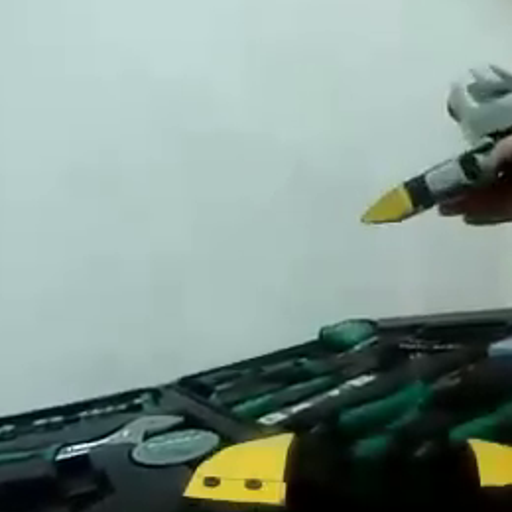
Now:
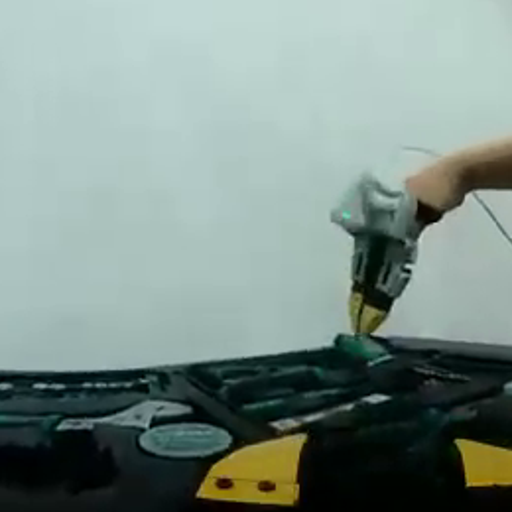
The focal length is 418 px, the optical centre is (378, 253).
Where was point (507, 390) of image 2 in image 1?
[491, 352]
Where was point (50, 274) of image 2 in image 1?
[36, 314]
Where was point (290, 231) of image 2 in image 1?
[263, 231]
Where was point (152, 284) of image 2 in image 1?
[137, 306]
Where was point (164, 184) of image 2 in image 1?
[132, 206]
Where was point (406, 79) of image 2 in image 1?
[357, 64]
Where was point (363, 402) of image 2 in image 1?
[348, 386]
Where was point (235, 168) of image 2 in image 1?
[199, 179]
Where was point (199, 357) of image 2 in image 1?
[191, 370]
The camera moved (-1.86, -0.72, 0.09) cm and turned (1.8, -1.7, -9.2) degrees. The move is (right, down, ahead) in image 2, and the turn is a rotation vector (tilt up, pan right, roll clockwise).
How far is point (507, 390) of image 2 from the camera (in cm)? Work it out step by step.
Same point in image 1: (491, 352)
Lens distortion: too large to triangulate
Depth ≈ 31.9 cm
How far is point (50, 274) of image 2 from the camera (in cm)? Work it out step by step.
Same point in image 1: (36, 314)
Lens distortion: too large to triangulate
Depth ≈ 43.9 cm
